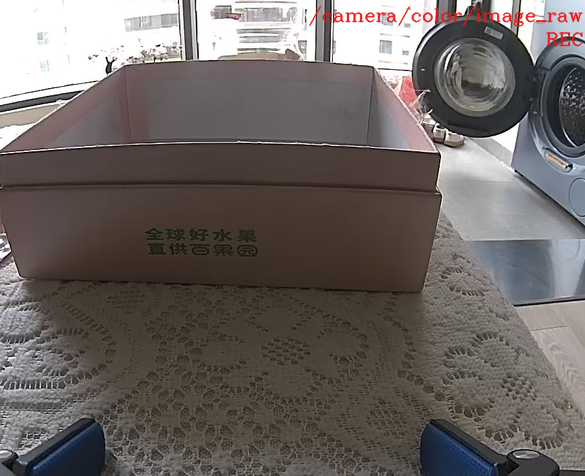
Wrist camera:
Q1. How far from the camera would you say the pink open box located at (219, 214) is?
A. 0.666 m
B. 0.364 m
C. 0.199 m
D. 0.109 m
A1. C.

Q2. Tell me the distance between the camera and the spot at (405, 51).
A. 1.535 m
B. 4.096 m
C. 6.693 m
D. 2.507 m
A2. D.

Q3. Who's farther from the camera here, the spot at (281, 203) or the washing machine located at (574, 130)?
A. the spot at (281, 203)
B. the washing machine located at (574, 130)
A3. B.

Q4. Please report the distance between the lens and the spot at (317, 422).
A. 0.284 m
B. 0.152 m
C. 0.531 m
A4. B.

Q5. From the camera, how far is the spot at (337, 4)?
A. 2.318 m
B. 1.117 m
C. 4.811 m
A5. A.

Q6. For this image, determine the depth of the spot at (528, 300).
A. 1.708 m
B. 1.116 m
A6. B.

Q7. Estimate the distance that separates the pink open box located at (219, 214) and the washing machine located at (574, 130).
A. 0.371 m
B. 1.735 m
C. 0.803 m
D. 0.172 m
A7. B.

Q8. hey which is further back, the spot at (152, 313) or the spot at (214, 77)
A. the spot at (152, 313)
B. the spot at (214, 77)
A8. B.

